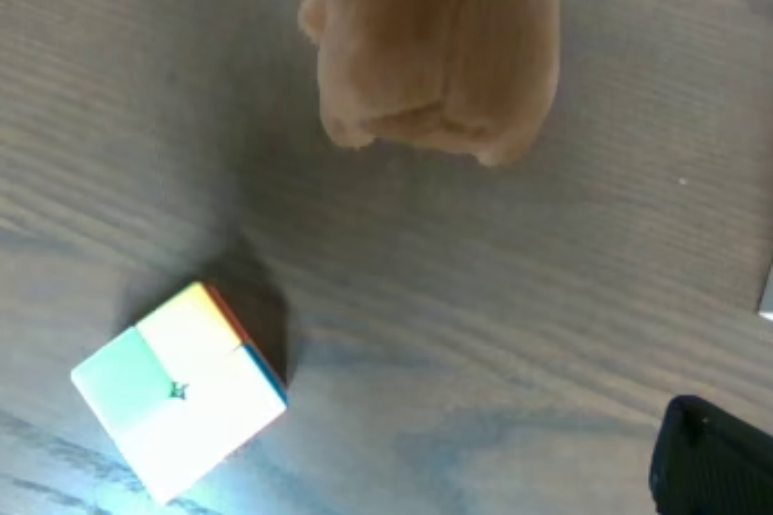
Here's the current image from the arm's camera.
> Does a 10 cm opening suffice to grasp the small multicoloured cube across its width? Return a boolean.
True
